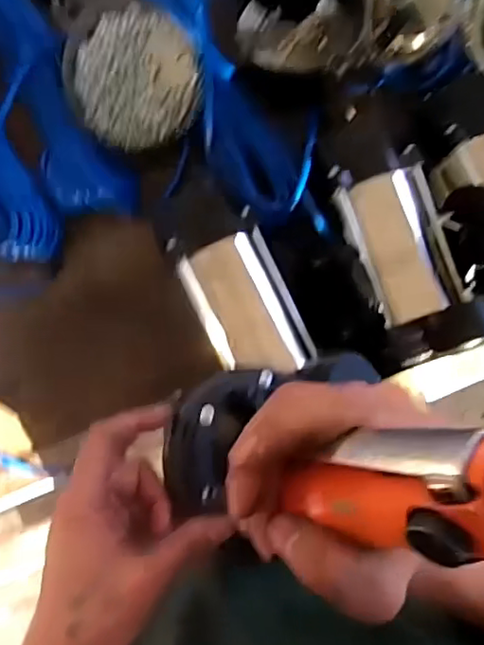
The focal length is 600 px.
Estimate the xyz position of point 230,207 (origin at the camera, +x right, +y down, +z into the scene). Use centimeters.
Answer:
(-1.1, -11.4, 60.0)

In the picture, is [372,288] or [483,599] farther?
[372,288]

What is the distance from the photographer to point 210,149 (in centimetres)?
60.0

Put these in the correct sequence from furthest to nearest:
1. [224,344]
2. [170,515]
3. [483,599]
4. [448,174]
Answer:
[448,174] → [224,344] → [170,515] → [483,599]

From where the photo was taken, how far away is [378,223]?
0.572 metres

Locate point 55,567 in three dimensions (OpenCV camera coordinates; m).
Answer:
(-0.102, 0.135, 0.324)

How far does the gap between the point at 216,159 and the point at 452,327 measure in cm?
28.1

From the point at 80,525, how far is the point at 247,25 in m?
0.494

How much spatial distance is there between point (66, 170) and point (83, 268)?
0.100 metres

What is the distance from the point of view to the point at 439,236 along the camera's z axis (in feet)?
1.809

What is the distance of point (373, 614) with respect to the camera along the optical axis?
218 mm

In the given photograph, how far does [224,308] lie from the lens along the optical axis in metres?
0.544

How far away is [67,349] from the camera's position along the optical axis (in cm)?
61.5

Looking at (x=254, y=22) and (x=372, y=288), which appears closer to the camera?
(x=372, y=288)

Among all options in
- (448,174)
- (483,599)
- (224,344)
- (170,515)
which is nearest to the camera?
(483,599)

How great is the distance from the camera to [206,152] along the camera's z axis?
0.600 m

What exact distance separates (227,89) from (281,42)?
0.086 m

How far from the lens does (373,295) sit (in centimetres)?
53.8

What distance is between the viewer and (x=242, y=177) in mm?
598

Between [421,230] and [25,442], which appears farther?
[25,442]

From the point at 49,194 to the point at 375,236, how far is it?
32.2 centimetres

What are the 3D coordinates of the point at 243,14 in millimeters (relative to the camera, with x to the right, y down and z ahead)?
(2, -301, 595)

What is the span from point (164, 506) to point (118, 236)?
0.348 m
